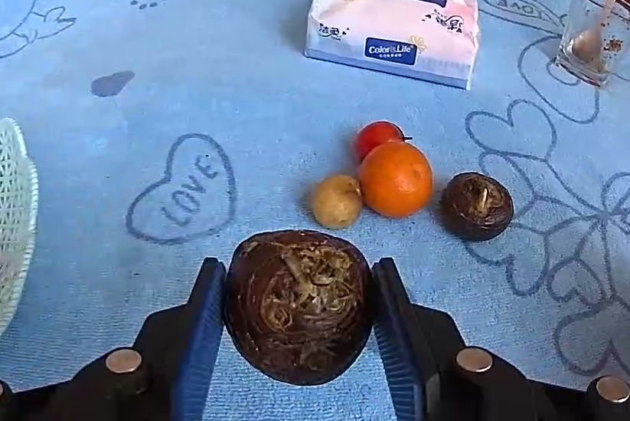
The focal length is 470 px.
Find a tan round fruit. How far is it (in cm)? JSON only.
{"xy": [336, 203], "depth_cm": 22.7}
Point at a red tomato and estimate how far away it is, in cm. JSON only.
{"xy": [374, 134], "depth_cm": 26.5}
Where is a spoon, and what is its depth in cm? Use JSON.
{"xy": [587, 44], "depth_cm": 34.8}
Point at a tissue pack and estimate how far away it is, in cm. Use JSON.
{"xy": [408, 24], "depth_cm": 32.2}
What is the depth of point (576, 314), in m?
0.195
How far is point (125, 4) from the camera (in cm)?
42.2
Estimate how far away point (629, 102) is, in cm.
33.8
